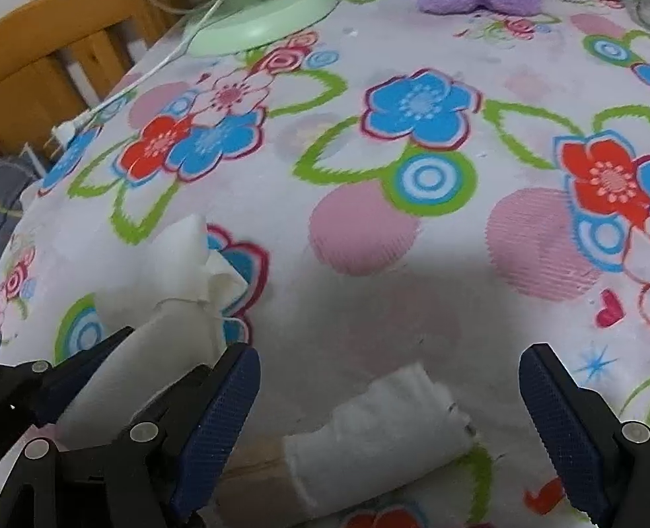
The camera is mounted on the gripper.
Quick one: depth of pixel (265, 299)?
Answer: approx. 18.4 centimetres
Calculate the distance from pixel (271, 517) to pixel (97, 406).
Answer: approx. 7.0 centimetres
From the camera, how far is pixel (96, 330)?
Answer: approx. 19.6 centimetres
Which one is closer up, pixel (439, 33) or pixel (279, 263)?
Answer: pixel (279, 263)
